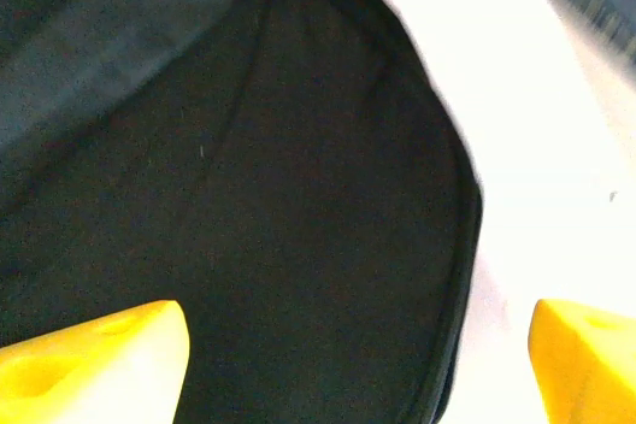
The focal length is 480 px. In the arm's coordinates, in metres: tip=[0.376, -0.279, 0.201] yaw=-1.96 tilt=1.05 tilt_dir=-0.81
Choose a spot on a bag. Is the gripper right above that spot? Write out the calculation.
Bag: at (208, 125)
Where the gripper would land: (139, 361)
Offset right in the picture ≈ 0.003 m
Offset up in the picture ≈ 0.107 m
Picture right, in the arm's axes = (cos(yaw), sin(yaw)) = (cos(-1.96), sin(-1.96)) = (-0.379, -0.925)
Picture up, in the arm's axes = (-sin(yaw), cos(yaw)) = (0.925, -0.379)
Move = offset right × picture right + offset up × picture up = 0.003 × (-0.379, -0.925) + 0.107 × (0.925, -0.379) = (0.098, -0.043) m
Goal = tip + move = (0.376, -0.279) + (0.098, -0.043) = (0.474, -0.322) m
Length of the move = √(0.098² + (-0.043)²) = 0.107 m
Lined up (within 0.02 m)? 0.107 ≥ 0.02, so no
